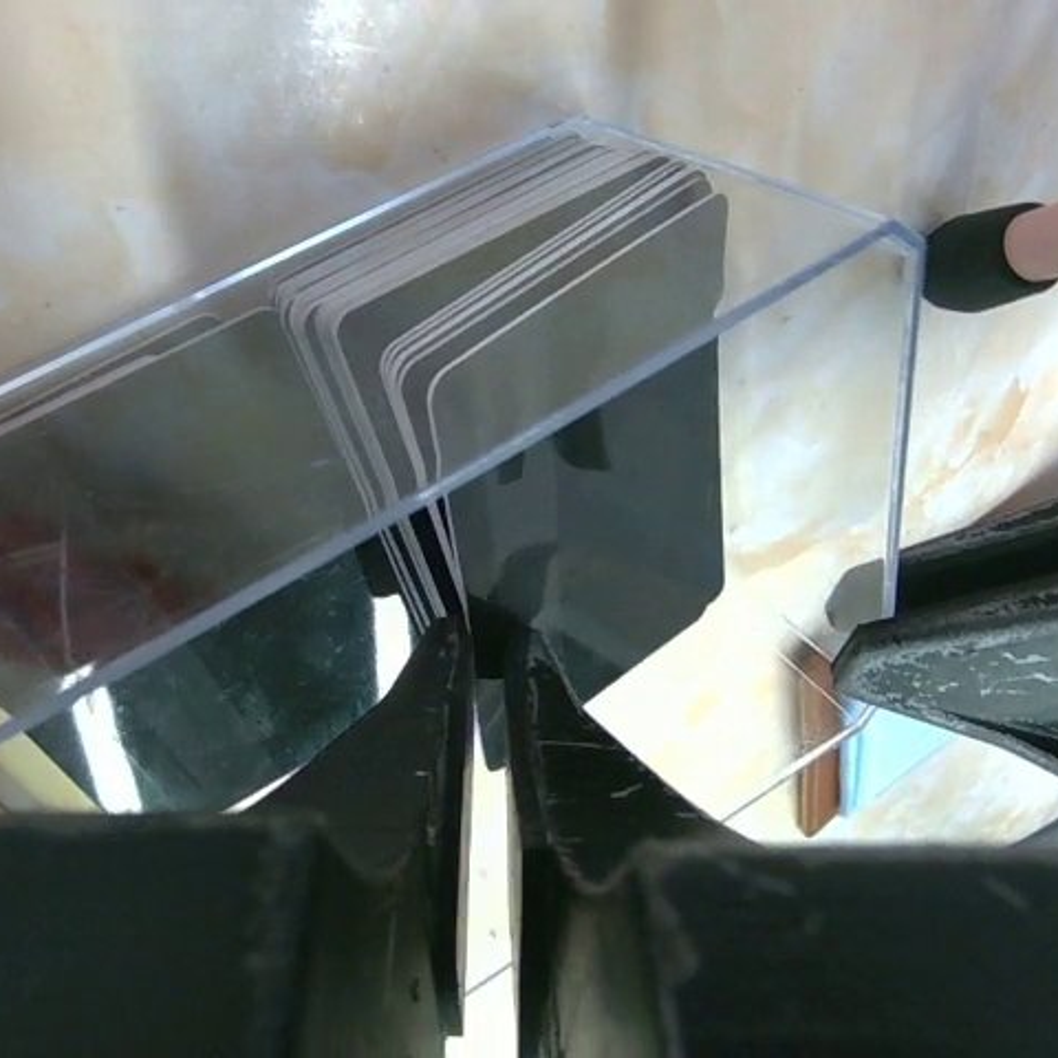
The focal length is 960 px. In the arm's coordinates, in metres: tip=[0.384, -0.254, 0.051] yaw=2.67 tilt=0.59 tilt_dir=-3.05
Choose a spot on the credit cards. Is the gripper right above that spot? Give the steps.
Credit cards: at (527, 289)
Going straight down, the gripper lands at: (392, 546)
Gap right in the image ≈ 0.009 m
Gap up in the image ≈ 0.055 m
Image right, in the arm's axes = (cos(yaw), sin(yaw)) = (cos(2.67), sin(2.67)) = (-0.891, 0.454)
Image up, in the arm's axes = (-sin(yaw), cos(yaw)) = (-0.454, -0.891)
Move = gap right × image right + gap up × image up = 0.009 × (-0.891, 0.454) + 0.055 × (-0.454, -0.891) = (-0.033, -0.045) m
Goal = tip + move = (0.384, -0.254) + (-0.033, -0.045) = (0.351, -0.299) m
Length of the move = √((-0.033)² + (-0.045)²) = 0.056 m
Lined up (within 0.02 m)? 0.056 ≥ 0.02, so no
